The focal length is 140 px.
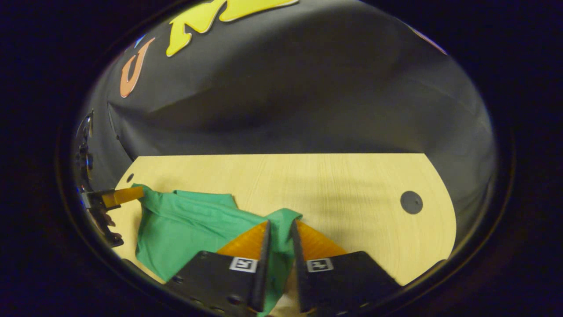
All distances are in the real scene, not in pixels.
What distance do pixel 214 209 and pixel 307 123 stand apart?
0.245 m

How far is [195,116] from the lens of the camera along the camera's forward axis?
0.925 ft

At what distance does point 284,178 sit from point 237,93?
0.667 feet

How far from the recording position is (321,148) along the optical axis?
302 mm

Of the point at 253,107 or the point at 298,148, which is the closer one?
the point at 253,107

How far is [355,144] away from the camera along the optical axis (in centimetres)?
27.6

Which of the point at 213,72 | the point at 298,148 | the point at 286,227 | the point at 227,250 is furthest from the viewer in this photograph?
the point at 298,148

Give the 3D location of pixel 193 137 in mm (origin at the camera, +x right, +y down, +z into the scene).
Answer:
(-254, -82, 340)

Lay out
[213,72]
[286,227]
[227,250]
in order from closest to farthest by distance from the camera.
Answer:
[227,250], [286,227], [213,72]

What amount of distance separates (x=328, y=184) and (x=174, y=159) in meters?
0.430

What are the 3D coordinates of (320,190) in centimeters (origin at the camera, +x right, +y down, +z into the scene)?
(6.1, 5.2, 21.7)

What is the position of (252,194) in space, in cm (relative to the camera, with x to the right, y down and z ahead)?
(-5.0, 6.1, 22.5)

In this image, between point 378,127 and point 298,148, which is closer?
point 378,127

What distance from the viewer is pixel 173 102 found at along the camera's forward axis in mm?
250

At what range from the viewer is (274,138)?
305 mm

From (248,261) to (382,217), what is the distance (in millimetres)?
198

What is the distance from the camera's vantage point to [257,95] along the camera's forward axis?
0.231m

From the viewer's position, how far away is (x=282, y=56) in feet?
0.539

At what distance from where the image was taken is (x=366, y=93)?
18.7 cm

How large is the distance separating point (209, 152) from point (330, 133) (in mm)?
335

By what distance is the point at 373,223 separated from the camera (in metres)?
0.154

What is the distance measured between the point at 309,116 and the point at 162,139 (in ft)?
1.654

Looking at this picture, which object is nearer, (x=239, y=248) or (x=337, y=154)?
(x=239, y=248)
